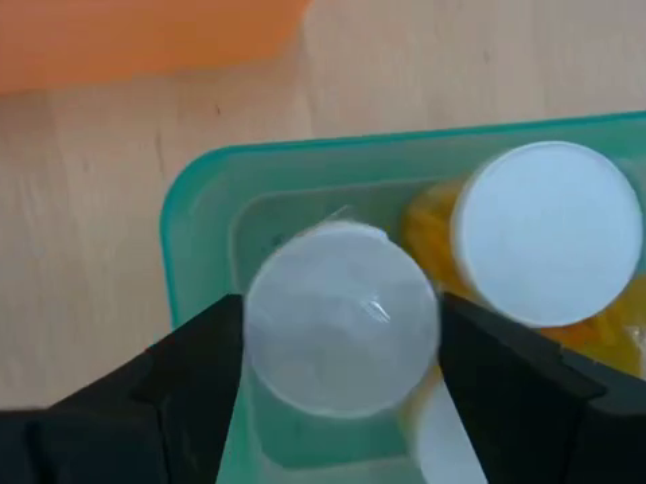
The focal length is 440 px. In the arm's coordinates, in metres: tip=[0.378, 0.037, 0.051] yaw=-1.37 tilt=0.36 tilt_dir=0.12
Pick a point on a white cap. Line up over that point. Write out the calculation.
White cap: at (342, 319)
Spot straight below the gripper: (346, 316)
Offset right in the picture ≈ -0.003 m
Offset up in the picture ≈ 0.003 m
Picture right, in the arm's axes = (cos(yaw), sin(yaw)) = (cos(-1.37), sin(-1.37)) = (0.199, -0.980)
Picture up, in the arm's axes = (-sin(yaw), cos(yaw)) = (0.980, 0.199)
Move = offset right * picture right + offset up * picture up = -0.003 * (0.199, -0.980) + 0.003 * (0.980, 0.199) = (0.002, 0.004) m
New position = tip + move = (0.378, 0.037) + (0.002, 0.004) = (0.380, 0.041) m
Distance to move = sqrt(0.002^2 + 0.004^2) = 0.004 m
Lined up already (within 0.02 m)? 0.004 < 0.02, so yes
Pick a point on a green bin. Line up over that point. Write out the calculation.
Green bin: at (197, 202)
Spot straight below the gripper: (346, 316)
Offset right in the picture ≈ -0.050 m
Offset up in the picture ≈ 0.035 m
Picture right, in the arm's axes = (cos(yaw), sin(yaw)) = (cos(-1.37), sin(-1.37)) = (0.199, -0.980)
Picture up, in the arm's axes = (-sin(yaw), cos(yaw)) = (0.980, 0.199)
Move = offset right * picture right + offset up * picture up = -0.050 * (0.199, -0.980) + 0.035 * (0.980, 0.199) = (0.024, 0.056) m
New position = tip + move = (0.378, 0.037) + (0.024, 0.056) = (0.402, 0.093) m
Distance to move = sqrt(0.024^2 + 0.056^2) = 0.061 m
Lined up already (within 0.02 m)? 0.061 >= 0.02, so no
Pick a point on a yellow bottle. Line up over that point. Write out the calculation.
Yellow bottle: at (548, 235)
Spot straight below the gripper: (346, 316)
Offset right in the picture ≈ 0.049 m
Offset up in the picture ≈ 0.021 m
Picture right, in the arm's axes = (cos(yaw), sin(yaw)) = (cos(-1.37), sin(-1.37)) = (0.199, -0.980)
Picture up, in the arm's axes = (-sin(yaw), cos(yaw)) = (0.980, 0.199)
Move = offset right * picture right + offset up * picture up = 0.049 * (0.199, -0.980) + 0.021 * (0.980, 0.199) = (0.030, -0.044) m
New position = tip + move = (0.378, 0.037) + (0.030, -0.044) = (0.408, -0.007) m
Distance to move = sqrt(0.030^2 + (-0.044)^2) = 0.053 m
Lined up already (within 0.02 m)? 0.053 >= 0.02, so no
